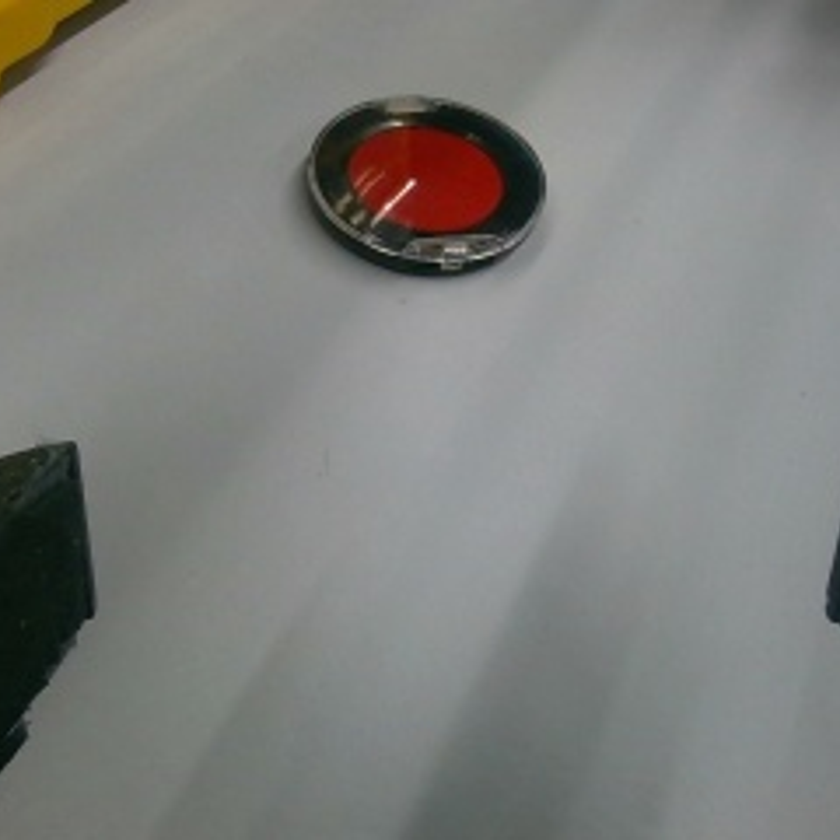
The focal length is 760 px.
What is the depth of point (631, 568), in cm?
15.4
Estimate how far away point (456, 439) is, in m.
0.17
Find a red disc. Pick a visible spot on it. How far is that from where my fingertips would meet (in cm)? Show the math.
Where the fingertips would meet: pixel (457, 470), depth: about 11.4 cm
Red disc: pixel (425, 176), depth: about 19.9 cm
Forward = object depth - fingertip depth = 19.9 - 11.4 = 8.5 cm
Right of the fingertips: about -0.1 cm
Down from the fingertips: about -7.2 cm
Straight-line distance = sqrt(forward^2 + right^2 + down^2) = sqrt(8.5^2 + (-0.1)^2 + (-7.2)^2) = 11.1 cm
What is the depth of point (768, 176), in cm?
22.7
